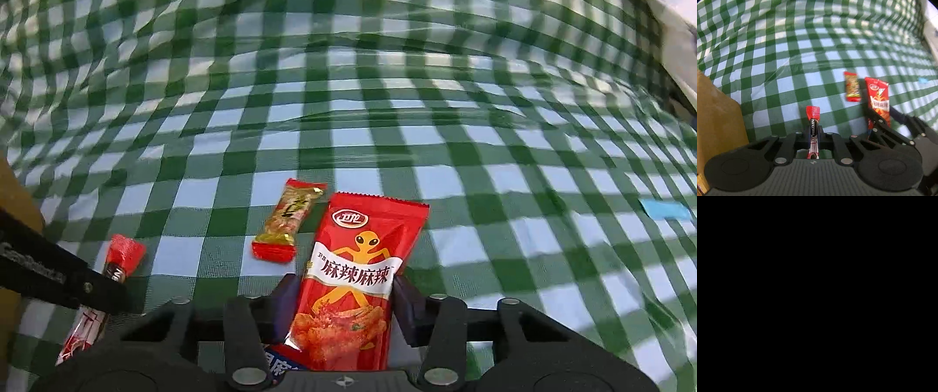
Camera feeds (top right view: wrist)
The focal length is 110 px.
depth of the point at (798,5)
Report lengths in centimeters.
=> 23.9
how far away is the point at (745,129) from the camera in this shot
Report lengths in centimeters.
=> 18.0
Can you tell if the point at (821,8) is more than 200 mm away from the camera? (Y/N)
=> Y.
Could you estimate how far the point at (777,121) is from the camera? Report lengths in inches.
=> 7.5
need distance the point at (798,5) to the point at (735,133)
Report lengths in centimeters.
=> 35.1
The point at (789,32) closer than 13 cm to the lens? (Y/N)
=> N.
